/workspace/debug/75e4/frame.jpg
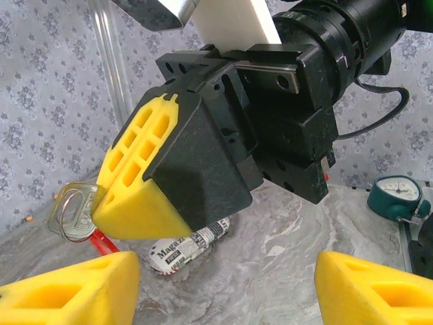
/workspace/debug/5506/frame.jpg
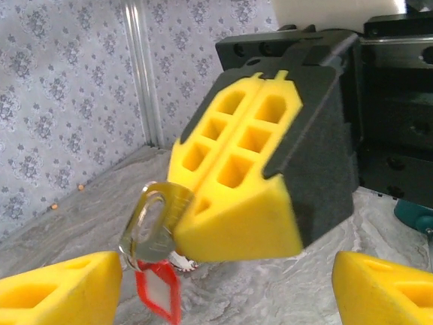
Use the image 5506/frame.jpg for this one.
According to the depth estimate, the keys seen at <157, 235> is 8.8 cm from the camera.
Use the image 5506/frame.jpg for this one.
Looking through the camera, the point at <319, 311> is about 41.2 cm away.
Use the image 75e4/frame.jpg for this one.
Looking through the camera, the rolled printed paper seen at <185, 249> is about 48.8 cm away.
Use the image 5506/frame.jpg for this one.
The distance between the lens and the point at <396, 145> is 10.8 cm.
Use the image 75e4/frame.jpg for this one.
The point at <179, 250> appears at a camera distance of 48.5 cm.
